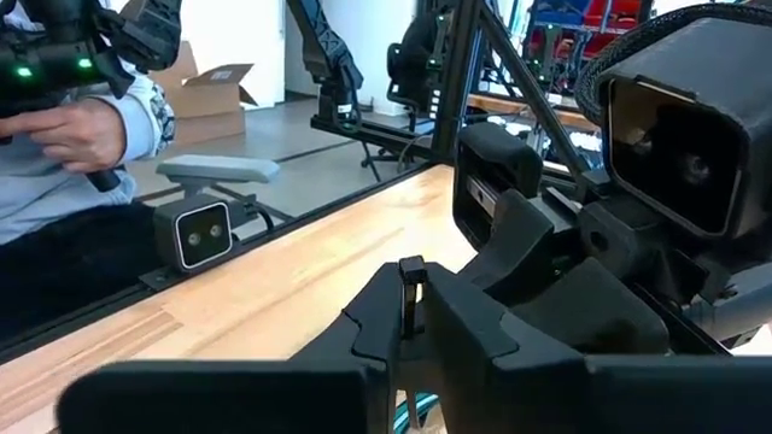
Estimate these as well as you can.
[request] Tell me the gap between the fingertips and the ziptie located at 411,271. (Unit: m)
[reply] 0.011 m
